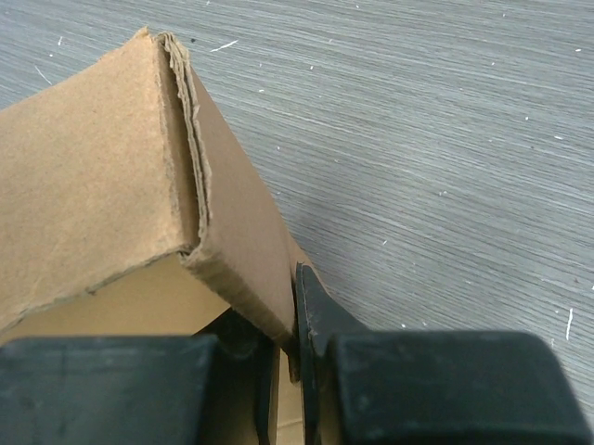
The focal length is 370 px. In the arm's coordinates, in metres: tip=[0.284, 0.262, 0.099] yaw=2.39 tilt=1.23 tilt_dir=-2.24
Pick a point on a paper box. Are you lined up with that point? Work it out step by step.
Paper box: at (111, 176)
Where the gripper would land if it went straight down: (286, 270)
Error right in the image ~ -0.006 m
Error up in the image ~ -0.004 m
Image right, in the arm's axes = (cos(yaw), sin(yaw)) = (cos(2.39), sin(2.39)) = (-0.731, 0.683)
Image up, in the arm's axes = (-sin(yaw), cos(yaw)) = (-0.683, -0.731)
Move = error right * image right + error up * image up = -0.006 * (-0.731, 0.683) + (-0.004) * (-0.683, -0.731) = (0.007, -0.001) m
Goal = tip + move = (0.284, 0.262) + (0.007, -0.001) = (0.291, 0.261) m
Distance to move = sqrt(0.007**2 + (-0.001)**2) = 0.007 m
Lined up (within 0.02 m)? 0.007 < 0.02, so yes
